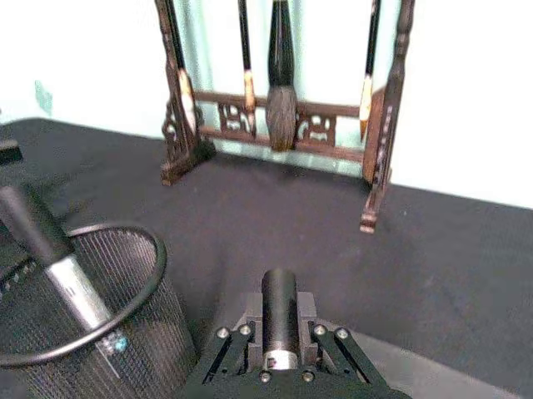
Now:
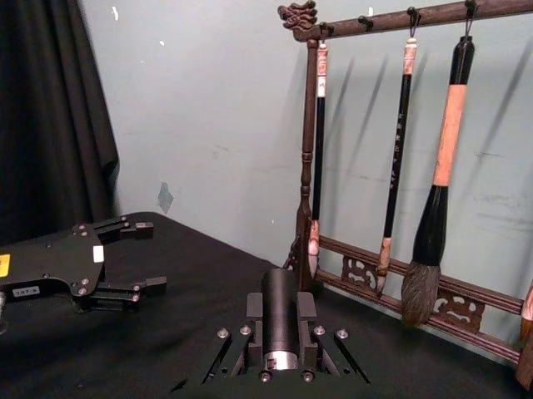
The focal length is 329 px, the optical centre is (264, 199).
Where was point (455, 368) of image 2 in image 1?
[325, 187]
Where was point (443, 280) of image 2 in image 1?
[301, 104]
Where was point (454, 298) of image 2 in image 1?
[312, 120]
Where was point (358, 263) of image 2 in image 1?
[232, 108]
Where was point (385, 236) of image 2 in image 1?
[245, 69]
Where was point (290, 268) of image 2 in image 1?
[171, 128]
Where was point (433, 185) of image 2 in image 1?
[274, 2]
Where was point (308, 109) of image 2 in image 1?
out of view
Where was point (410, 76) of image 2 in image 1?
out of view
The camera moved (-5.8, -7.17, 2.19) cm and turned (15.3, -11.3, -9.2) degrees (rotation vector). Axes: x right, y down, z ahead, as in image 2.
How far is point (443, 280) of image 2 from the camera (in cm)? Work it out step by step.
In image 1: (301, 104)
Lens distortion: small
With the camera's turn undone = (301, 104) rotated by (-15.3, 11.3, 9.2) degrees = (375, 204)
Parallax in y = 204 - 280 = -76 px
Pixels from centre = 204 - 199 = 5 px
Depth = (focal length * move down - pixels from centre * move ahead) / parallax = (329 * (-7.17) - 5 * 2.19) / (-76) = (-2358.93 - 10.95) / (-76) = -2369.88 / (-76) = 31.2 cm
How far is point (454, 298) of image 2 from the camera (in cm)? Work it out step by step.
In image 1: (312, 120)
Lens distortion: small
With the camera's turn undone = (312, 120) rotated by (-15.3, 11.3, 9.2) degrees = (385, 222)
Parallax in y = 222 - 298 = -76 px
Pixels from centre = 222 - 199 = 23 px
Depth = (focal length * move down - pixels from centre * move ahead) / parallax = (329 * (-7.17) - 23 * 2.19) / (-76) = (-2358.93 - 50.37) / (-76) = -2409.3 / (-76) = 31.7 cm
